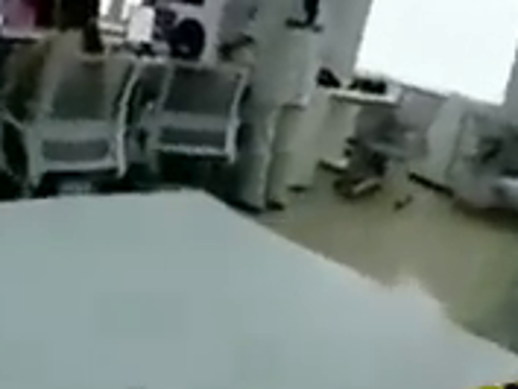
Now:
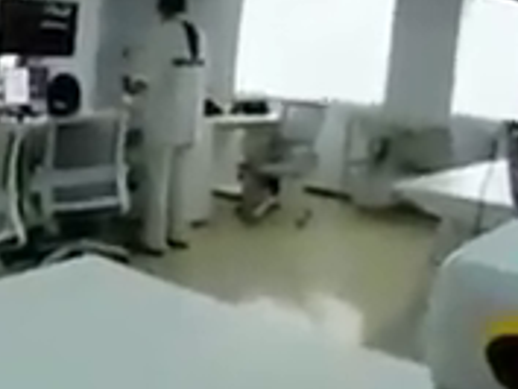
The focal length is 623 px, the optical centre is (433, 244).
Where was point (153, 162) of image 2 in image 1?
[259, 118]
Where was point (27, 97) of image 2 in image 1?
[150, 37]
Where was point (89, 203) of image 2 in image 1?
[194, 148]
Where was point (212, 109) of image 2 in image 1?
[328, 79]
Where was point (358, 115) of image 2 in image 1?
[474, 112]
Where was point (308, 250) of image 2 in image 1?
[403, 234]
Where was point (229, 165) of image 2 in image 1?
[339, 138]
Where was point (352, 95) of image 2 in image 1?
[472, 91]
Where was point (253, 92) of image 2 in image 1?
[373, 71]
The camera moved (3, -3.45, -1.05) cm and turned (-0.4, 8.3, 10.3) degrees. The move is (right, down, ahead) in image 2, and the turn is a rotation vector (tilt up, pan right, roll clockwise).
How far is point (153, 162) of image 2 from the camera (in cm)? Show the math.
Same point in image 1: (259, 118)
Lens distortion: too large to triangulate
Depth by eye: about 339.5 cm
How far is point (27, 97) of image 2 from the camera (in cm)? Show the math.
Same point in image 1: (150, 37)
Lens distortion: too large to triangulate
Depth by eye: about 301.1 cm
